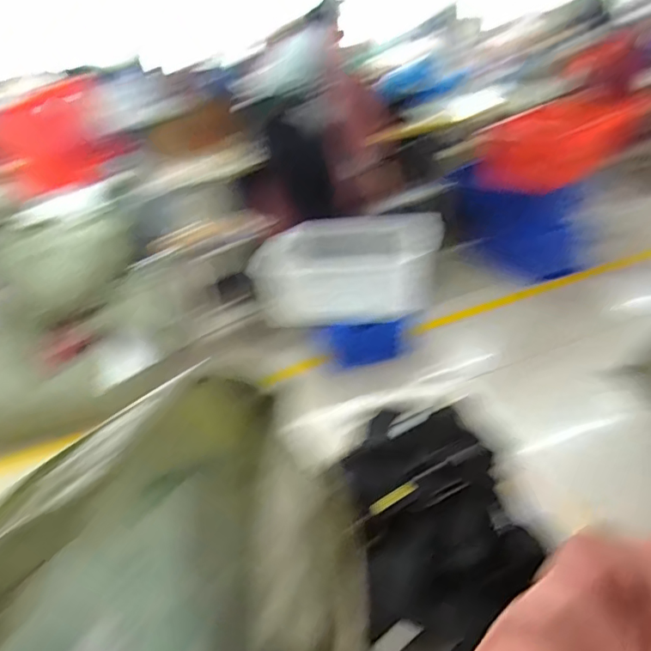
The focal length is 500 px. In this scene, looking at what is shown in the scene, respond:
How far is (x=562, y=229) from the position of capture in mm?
2470

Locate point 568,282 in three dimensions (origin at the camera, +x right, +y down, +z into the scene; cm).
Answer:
(111.5, -19.5, 229.5)

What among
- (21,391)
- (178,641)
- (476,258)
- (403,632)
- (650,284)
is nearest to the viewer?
(403,632)

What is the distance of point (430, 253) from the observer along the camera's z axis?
1654mm

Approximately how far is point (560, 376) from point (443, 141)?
1.423 metres

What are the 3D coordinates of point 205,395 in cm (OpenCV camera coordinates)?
(-20.6, 12.0, 86.2)

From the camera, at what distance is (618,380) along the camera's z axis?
65.22 inches

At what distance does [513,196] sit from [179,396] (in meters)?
2.073

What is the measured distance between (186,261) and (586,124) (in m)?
1.768

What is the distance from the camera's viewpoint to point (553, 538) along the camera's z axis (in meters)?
0.812

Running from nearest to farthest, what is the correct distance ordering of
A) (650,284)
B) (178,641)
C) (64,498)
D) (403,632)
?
(64,498), (403,632), (178,641), (650,284)

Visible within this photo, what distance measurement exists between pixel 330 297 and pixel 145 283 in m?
0.702

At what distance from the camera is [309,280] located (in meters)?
1.715

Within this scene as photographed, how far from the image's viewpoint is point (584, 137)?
2289 millimetres

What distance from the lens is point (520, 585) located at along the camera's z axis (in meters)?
0.782

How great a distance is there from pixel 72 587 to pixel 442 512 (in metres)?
0.590

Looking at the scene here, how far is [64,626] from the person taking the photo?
2.367ft

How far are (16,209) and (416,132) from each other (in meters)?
1.862

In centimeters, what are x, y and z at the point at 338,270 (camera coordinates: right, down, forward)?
(4.5, -18.4, 169.2)

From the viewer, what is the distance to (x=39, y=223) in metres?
2.086

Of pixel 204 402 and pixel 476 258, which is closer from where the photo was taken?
pixel 204 402

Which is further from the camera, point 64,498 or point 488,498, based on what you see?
point 488,498

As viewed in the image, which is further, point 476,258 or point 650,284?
point 476,258
